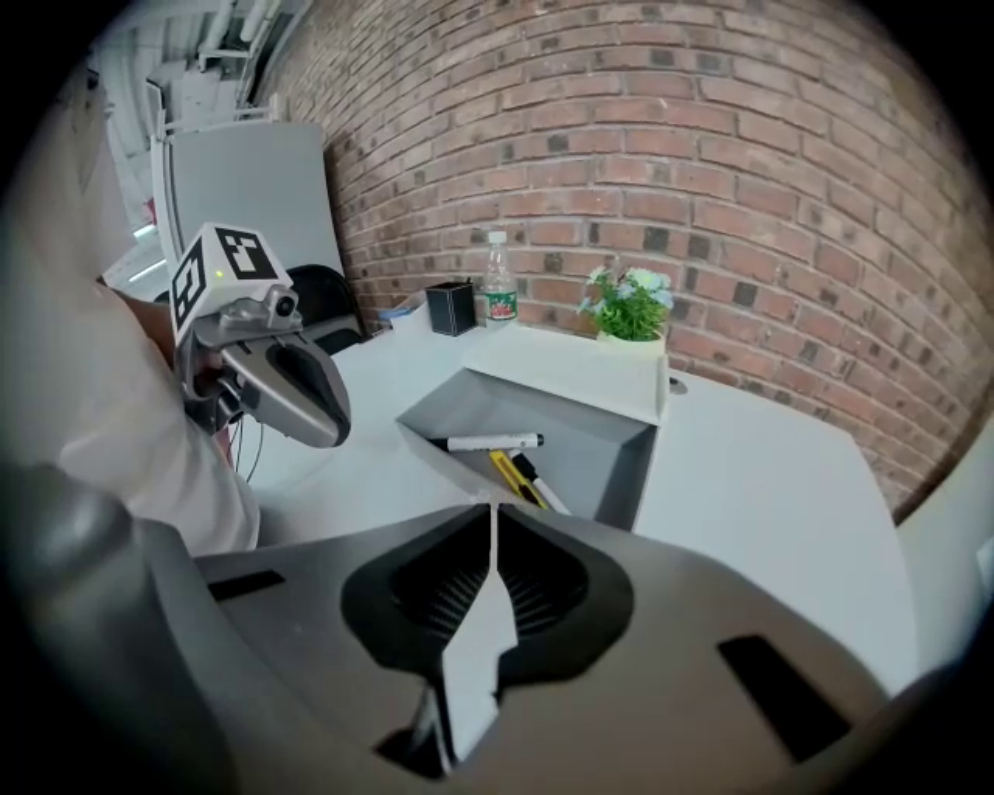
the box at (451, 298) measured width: 116 mm
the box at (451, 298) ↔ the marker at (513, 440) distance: 390 mm
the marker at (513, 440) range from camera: 257 mm
